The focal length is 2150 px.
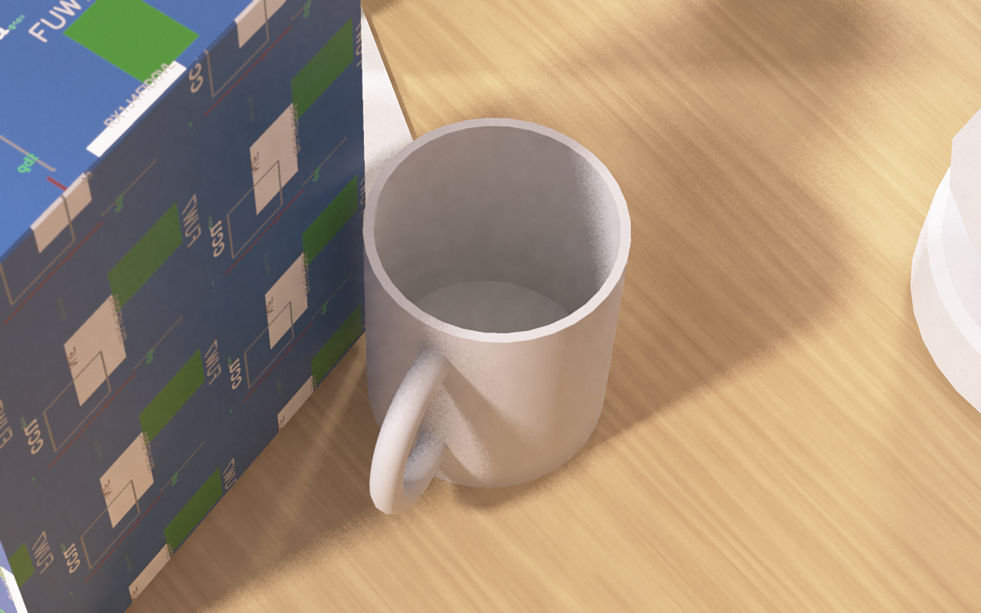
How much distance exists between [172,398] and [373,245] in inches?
2.90

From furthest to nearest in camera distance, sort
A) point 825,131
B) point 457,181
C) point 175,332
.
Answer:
point 825,131, point 457,181, point 175,332

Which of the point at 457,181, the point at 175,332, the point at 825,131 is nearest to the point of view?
the point at 175,332

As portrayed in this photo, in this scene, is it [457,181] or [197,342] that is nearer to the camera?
[197,342]

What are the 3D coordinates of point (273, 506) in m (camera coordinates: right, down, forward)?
(-0.069, 0.064, 0.684)

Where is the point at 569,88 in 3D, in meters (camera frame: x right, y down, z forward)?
(0.029, -0.078, 0.774)

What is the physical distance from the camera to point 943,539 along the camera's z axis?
0.687 meters

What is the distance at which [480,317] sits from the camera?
0.718 m

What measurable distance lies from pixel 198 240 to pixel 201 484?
121 millimetres

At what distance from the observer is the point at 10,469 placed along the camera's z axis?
0.538 meters

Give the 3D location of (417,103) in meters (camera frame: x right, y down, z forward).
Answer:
(-0.026, -0.072, 0.768)

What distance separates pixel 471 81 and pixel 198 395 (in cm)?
20.3

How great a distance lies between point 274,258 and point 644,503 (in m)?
0.155

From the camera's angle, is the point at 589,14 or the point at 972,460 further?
the point at 589,14

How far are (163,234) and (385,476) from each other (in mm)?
116

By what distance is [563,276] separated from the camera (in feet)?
2.315

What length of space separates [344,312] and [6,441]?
0.178 m

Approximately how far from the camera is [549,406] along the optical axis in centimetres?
65.3

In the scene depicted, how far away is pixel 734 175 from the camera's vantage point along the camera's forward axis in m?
0.757

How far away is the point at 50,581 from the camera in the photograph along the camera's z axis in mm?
598

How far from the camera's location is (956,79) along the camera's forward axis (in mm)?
783

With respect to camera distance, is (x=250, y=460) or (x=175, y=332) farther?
(x=250, y=460)

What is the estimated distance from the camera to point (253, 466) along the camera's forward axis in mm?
691
